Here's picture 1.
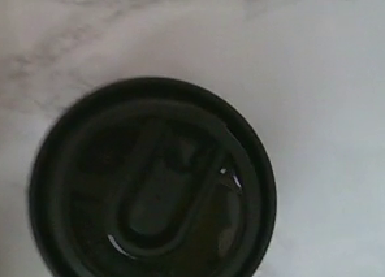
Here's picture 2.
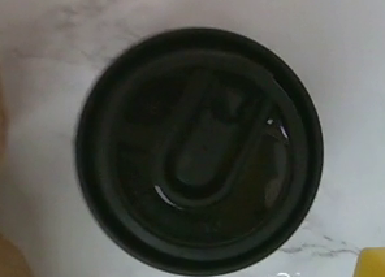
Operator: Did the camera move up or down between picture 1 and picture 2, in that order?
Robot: down
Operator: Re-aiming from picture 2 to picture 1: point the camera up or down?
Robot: up
